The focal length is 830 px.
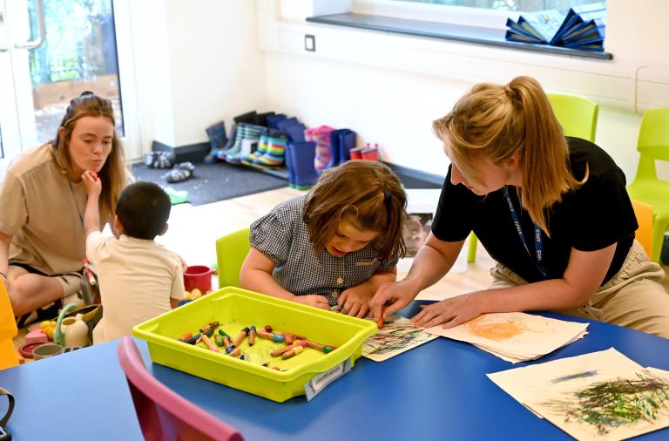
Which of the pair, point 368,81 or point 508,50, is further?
point 368,81

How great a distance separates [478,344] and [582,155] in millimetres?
527

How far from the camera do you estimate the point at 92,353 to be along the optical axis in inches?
65.2

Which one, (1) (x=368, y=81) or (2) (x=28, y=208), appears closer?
(2) (x=28, y=208)

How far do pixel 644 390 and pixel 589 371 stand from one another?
0.35 ft

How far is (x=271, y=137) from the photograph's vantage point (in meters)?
5.21

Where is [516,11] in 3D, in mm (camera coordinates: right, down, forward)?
(944, -1085, 4336)

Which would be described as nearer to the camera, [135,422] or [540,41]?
[135,422]

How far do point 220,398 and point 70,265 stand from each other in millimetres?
1837

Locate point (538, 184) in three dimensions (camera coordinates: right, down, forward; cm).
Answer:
(43, -8, 177)

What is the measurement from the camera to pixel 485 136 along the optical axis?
171 cm

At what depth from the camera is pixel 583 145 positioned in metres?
1.93

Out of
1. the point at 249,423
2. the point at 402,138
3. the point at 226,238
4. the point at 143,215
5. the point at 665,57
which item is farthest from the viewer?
the point at 402,138

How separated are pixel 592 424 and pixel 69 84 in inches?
174

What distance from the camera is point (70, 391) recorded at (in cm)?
152

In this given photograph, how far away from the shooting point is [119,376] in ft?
5.15

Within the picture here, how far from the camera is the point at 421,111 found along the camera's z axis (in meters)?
4.56

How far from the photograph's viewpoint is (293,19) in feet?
17.2

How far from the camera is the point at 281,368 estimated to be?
157 cm

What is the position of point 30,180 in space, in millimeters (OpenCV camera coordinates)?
(-1065, -139, 2918)

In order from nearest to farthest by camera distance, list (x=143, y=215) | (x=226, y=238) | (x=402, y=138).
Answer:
(x=226, y=238)
(x=143, y=215)
(x=402, y=138)

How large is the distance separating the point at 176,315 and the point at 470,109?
0.74 meters

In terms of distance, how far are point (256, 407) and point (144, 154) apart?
4233 millimetres
